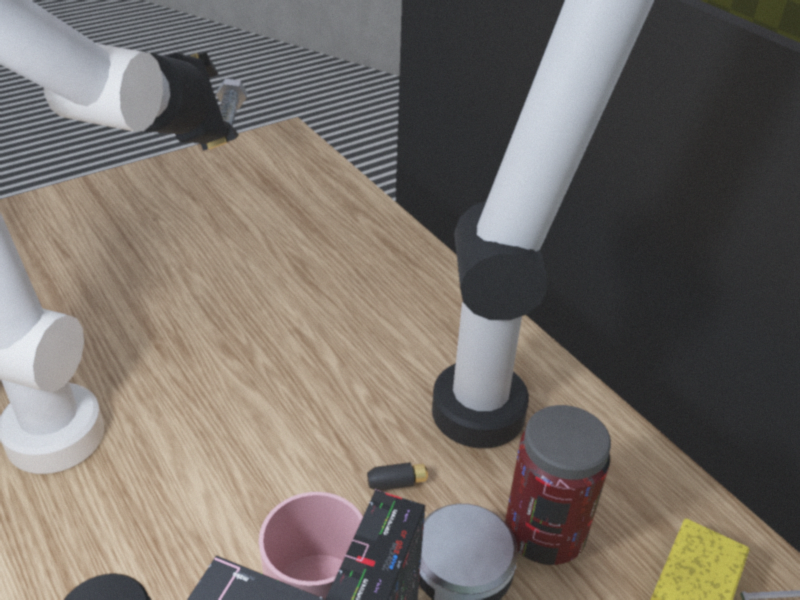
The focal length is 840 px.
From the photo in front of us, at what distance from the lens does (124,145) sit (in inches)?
111.46

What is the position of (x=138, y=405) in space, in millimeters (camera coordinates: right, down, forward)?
(-260, 105, 834)

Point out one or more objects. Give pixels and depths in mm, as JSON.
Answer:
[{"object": "bolt", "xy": [231, 99], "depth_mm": 983}, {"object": "can", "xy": [467, 554], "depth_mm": 677}]

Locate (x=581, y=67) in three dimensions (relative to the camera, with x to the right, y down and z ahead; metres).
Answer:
(0.124, -0.159, 0.573)

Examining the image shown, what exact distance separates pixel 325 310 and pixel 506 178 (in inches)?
14.31

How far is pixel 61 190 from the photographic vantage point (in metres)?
1.120

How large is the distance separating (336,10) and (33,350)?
285.1 cm

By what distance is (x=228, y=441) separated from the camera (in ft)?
2.635

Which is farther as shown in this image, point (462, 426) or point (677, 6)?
point (677, 6)

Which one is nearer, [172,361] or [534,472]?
[534,472]

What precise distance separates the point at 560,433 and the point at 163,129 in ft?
1.537

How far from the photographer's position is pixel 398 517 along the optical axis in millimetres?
538

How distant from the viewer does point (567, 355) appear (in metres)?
0.908

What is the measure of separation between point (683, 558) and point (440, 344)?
1.108 ft

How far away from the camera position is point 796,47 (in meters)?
0.789

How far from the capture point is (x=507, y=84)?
1.151 meters

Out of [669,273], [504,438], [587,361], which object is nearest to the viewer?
[504,438]

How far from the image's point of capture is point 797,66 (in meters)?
0.786
